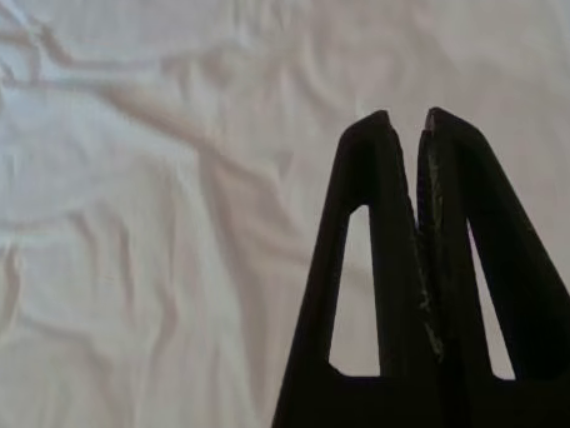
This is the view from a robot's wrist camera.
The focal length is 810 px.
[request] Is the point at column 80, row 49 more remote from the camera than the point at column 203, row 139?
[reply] Yep.
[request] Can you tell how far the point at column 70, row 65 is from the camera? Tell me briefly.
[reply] Its depth is about 89.4 centimeters.
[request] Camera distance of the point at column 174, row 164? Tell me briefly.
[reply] Roughly 75.7 centimeters.
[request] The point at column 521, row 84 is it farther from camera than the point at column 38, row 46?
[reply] Nope.
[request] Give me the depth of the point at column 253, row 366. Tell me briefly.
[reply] Somewhere near 63.9 centimeters.
